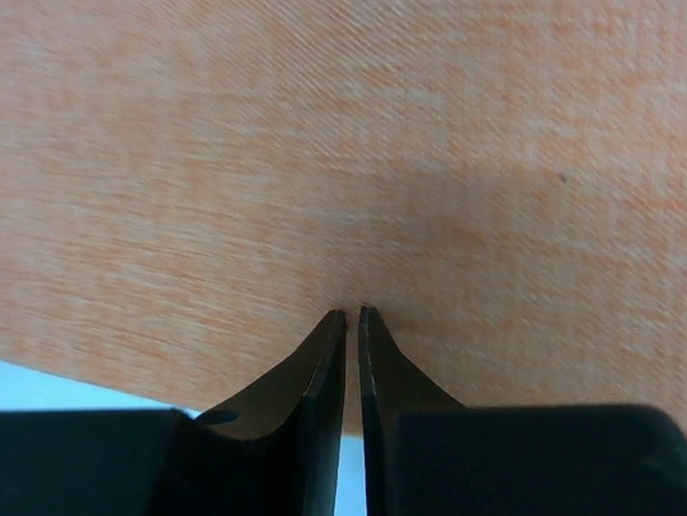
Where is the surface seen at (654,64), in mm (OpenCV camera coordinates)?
(69, -43, 107)

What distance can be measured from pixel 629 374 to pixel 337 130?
0.332ft

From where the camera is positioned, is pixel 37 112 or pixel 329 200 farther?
pixel 37 112

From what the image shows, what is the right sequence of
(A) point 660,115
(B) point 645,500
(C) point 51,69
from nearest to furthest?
(B) point 645,500, (A) point 660,115, (C) point 51,69

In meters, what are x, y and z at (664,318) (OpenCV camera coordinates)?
(0.078, 0.015, 0.116)

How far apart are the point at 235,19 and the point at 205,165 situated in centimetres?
4.6

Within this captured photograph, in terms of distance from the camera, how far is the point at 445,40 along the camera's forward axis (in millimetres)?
125

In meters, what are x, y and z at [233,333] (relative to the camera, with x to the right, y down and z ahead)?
(-0.038, 0.026, 0.175)

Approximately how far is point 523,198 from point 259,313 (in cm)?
9.2

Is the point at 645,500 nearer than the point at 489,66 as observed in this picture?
Yes

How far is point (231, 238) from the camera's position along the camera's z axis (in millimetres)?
168

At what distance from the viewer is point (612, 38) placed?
0.109 meters

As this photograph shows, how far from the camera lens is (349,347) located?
151 mm

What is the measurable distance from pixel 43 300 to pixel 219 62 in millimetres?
125

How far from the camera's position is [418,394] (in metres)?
0.083

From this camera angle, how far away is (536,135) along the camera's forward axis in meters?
0.120

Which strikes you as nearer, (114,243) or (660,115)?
(660,115)

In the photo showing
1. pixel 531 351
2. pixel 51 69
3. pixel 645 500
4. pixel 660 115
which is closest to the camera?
pixel 645 500

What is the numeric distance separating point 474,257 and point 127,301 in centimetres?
13.1

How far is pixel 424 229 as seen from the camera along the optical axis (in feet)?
0.450

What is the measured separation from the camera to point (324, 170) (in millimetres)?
147

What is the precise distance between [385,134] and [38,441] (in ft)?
0.384

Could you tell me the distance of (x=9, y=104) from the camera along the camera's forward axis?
203 millimetres
